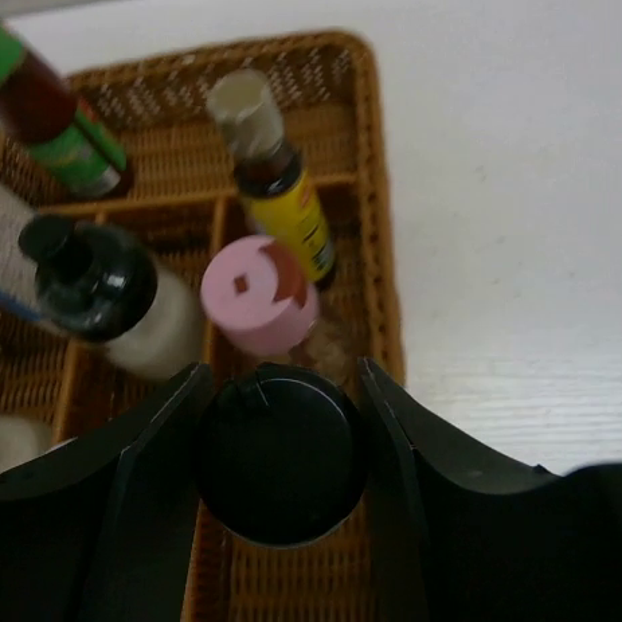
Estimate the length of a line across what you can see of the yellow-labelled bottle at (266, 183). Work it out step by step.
Physical size ≈ 3.3 cm
Opposite edges: (241, 193), (304, 170)
Size in pixels = √((304 − 241)² + (193 − 170)²) = 67 px
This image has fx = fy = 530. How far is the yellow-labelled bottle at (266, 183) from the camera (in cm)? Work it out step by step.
Distance from the camera = focal length × physical size ÷ size in pixels = 530 × 3.3 ÷ 67 = 26.1 cm
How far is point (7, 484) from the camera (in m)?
0.068
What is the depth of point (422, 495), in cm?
5.8
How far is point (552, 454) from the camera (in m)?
0.292
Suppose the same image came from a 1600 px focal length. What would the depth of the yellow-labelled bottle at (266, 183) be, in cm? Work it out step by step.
Distance from the camera = focal length × physical size ÷ size in pixels = 1600 × 3.3 ÷ 67 = 78.8 cm
